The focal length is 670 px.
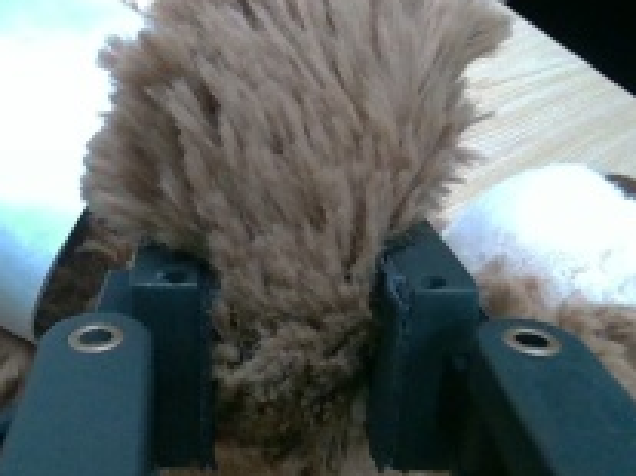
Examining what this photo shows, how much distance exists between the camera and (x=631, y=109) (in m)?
0.469

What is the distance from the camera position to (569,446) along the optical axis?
6.1 centimetres

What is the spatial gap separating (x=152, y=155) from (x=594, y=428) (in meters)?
0.062

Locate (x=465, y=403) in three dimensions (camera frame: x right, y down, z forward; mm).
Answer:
(17, 20, 81)

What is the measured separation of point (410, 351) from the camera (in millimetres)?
83

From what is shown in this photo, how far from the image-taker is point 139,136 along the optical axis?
0.091m

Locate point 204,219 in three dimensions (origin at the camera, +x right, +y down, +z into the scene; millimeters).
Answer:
(-16, -2, 89)

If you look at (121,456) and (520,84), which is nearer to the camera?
(121,456)

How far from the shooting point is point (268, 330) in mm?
91

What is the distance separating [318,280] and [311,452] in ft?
0.085

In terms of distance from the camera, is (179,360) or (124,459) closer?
(124,459)

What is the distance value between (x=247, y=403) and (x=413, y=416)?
0.022 metres

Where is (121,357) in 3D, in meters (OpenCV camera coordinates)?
(-0.021, 0.013, 0.070)

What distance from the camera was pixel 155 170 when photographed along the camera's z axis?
91 mm

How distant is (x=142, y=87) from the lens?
3.57 inches

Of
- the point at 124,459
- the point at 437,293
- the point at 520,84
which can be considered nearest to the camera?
the point at 124,459

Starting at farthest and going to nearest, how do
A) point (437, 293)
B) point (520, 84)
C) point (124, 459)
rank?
point (520, 84) > point (437, 293) > point (124, 459)

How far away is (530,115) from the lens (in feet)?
1.393

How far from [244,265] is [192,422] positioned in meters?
0.022

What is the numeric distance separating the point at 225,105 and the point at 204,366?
34 millimetres

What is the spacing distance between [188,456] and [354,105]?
2.03 inches

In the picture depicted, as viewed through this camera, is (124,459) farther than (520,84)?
No

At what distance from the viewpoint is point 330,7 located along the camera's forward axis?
0.091m
